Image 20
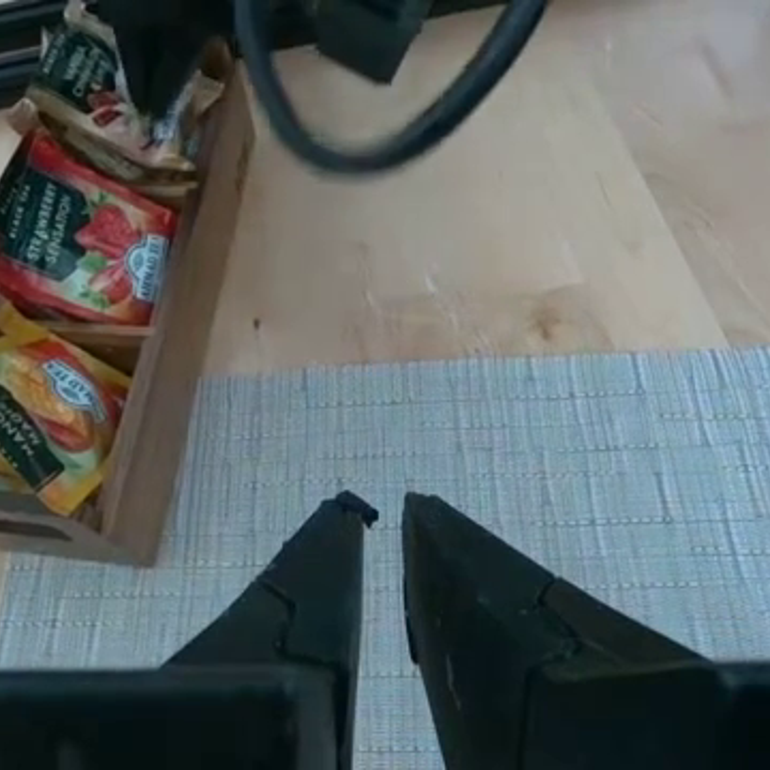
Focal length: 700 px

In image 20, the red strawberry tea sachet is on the left.
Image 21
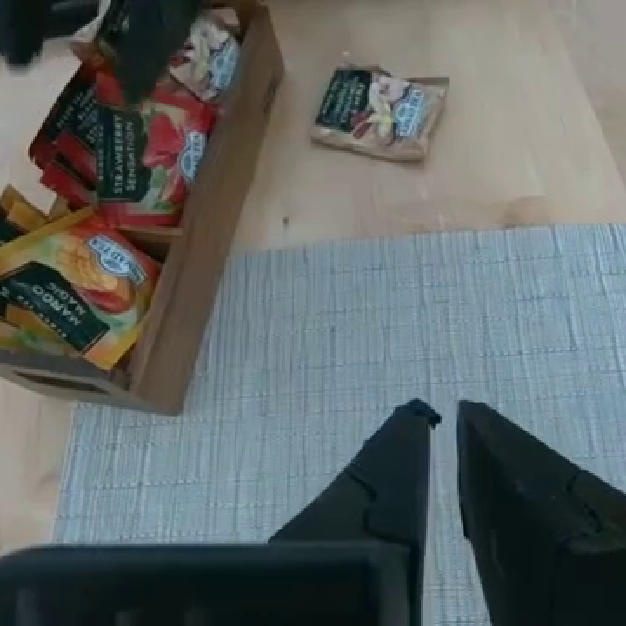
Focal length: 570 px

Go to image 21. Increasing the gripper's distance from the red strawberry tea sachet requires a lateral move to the right.
